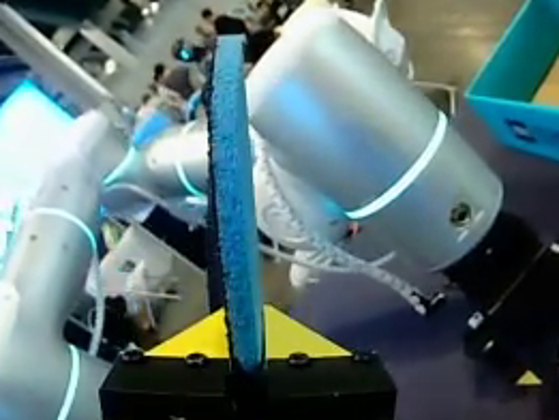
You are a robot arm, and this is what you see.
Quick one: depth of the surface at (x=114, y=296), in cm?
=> approx. 408 centimetres
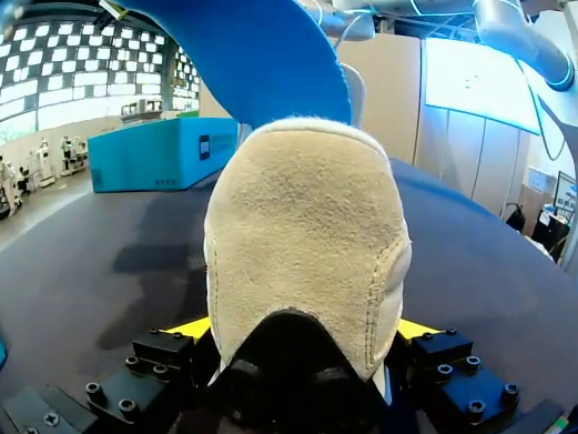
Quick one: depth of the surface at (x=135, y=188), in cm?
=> approx. 43 centimetres
